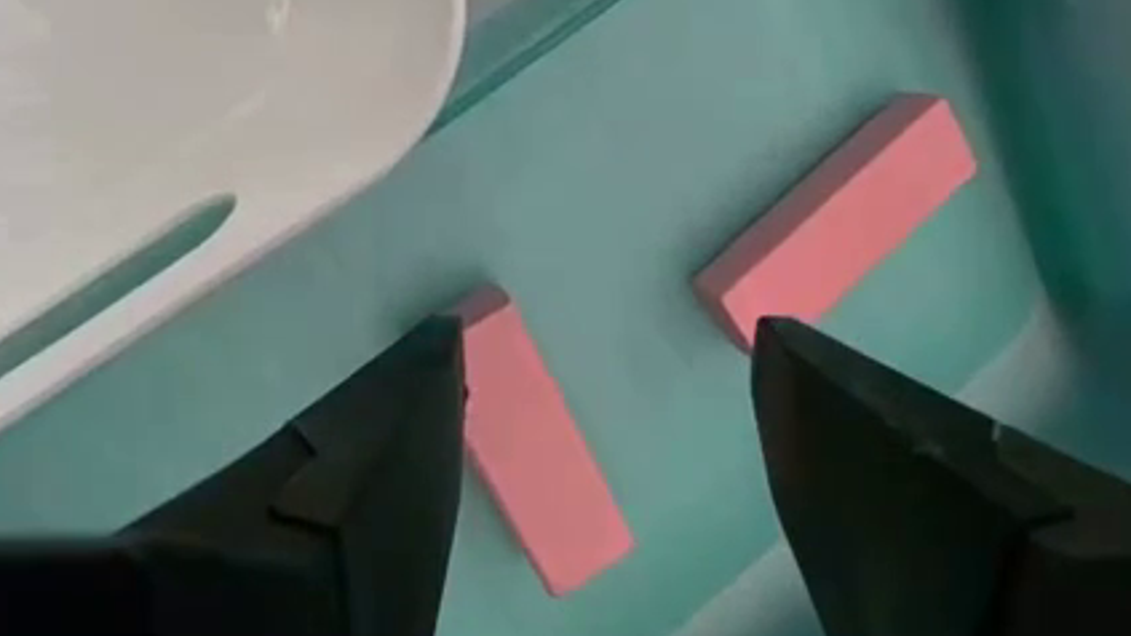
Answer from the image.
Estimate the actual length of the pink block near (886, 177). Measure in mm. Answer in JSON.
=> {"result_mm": 75}
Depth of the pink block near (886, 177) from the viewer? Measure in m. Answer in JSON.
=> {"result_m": 0.209}
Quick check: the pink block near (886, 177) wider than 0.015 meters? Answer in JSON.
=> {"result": true}
